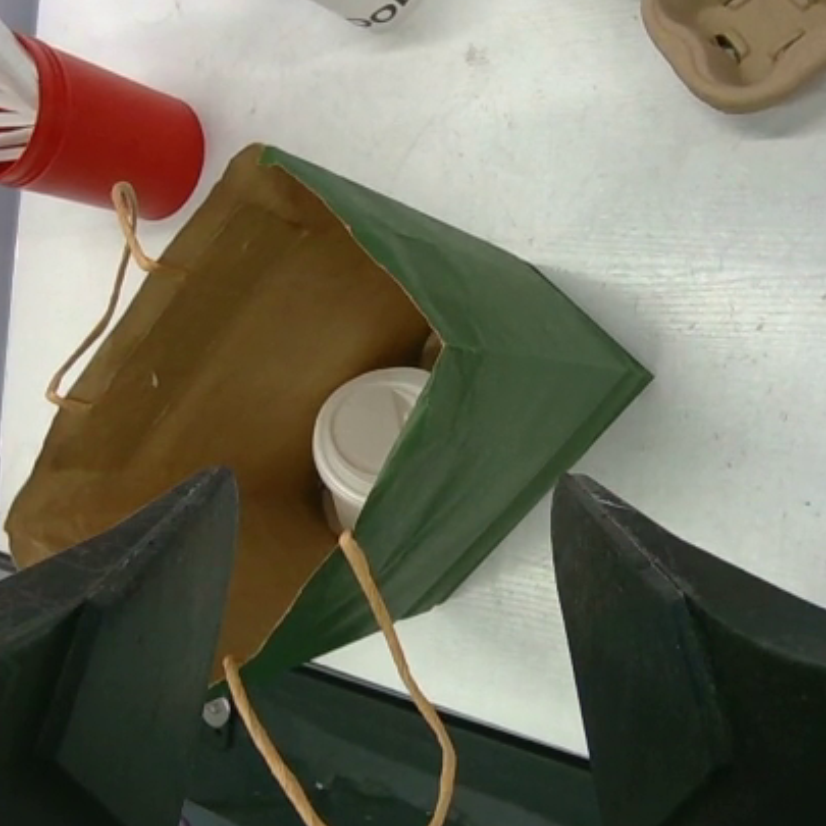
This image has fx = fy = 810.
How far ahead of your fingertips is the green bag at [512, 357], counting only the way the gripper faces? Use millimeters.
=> Roughly 119 mm ahead of the tips.
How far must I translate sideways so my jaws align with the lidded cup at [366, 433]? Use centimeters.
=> 1.9 cm to the left, more or less.
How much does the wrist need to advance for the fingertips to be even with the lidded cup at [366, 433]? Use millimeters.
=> Approx. 181 mm.
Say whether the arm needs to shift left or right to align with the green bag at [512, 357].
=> Right, no doubt.
